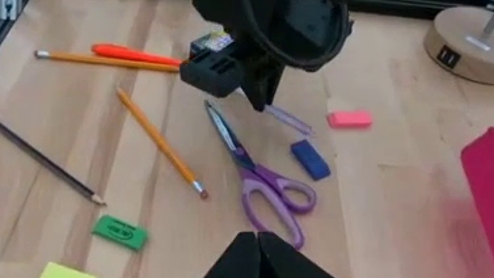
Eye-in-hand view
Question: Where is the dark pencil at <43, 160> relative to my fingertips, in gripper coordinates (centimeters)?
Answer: Left 18.0 centimeters; down 7.9 centimeters; forward 30.7 centimeters

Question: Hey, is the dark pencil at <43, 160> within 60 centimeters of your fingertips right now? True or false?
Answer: True

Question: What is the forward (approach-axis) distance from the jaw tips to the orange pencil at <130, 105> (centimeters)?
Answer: About 38.3 centimeters

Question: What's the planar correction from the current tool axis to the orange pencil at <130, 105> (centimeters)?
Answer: Left 10.4 centimeters; down 3.9 centimeters

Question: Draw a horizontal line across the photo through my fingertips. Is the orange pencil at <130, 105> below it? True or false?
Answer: False

